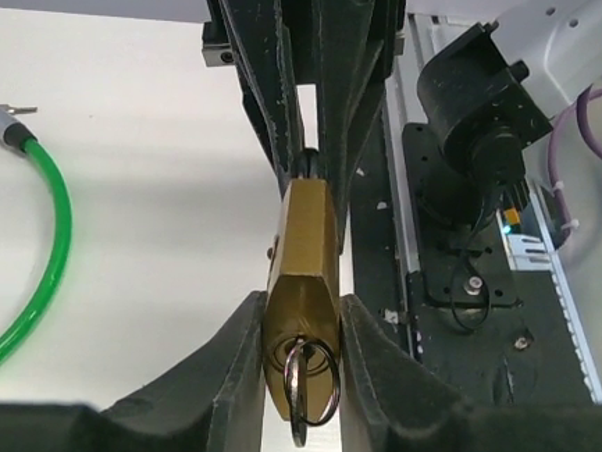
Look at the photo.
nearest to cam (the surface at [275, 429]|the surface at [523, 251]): the surface at [275, 429]
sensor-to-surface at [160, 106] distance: 52cm
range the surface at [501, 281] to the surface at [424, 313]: 7cm
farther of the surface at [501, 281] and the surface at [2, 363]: the surface at [501, 281]
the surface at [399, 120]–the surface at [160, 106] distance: 23cm
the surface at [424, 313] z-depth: 40cm
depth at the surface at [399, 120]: 54cm
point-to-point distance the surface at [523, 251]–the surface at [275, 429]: 25cm
